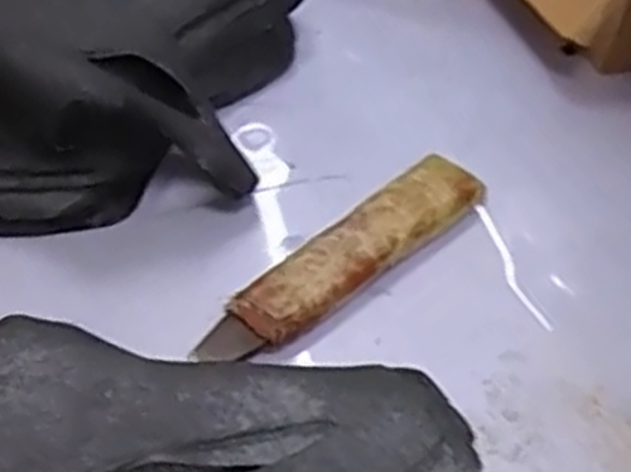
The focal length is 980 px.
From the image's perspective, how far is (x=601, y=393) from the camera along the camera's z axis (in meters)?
0.463

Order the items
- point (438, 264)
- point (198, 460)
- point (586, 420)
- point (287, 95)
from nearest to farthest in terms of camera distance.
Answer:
point (198, 460) → point (586, 420) → point (438, 264) → point (287, 95)

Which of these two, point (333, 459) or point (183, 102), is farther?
point (183, 102)

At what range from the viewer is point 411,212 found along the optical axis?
0.510 m

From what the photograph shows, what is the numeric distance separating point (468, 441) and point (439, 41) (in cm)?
34.4

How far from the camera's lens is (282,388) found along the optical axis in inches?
16.66

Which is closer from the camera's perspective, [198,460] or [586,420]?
[198,460]

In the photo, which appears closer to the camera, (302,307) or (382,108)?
(302,307)

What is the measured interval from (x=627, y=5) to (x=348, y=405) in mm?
318

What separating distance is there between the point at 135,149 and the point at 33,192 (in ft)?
0.183

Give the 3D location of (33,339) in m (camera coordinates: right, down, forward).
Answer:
(-0.125, 0.046, 0.430)

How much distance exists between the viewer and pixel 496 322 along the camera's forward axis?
481 millimetres

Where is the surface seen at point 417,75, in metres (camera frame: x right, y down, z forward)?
(0.068, -0.108, 0.681)

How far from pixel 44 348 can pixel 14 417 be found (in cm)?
3.9

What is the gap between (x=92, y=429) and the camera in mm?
398

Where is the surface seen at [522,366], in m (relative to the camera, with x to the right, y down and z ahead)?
(0.097, 0.062, 0.467)

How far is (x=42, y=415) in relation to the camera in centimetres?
40.1

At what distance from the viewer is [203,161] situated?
18.86 inches

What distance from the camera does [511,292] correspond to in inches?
19.64

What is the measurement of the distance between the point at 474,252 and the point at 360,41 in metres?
0.217

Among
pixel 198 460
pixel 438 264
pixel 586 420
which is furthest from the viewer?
pixel 438 264

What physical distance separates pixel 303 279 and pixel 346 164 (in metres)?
0.167

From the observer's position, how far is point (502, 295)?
19.54 inches
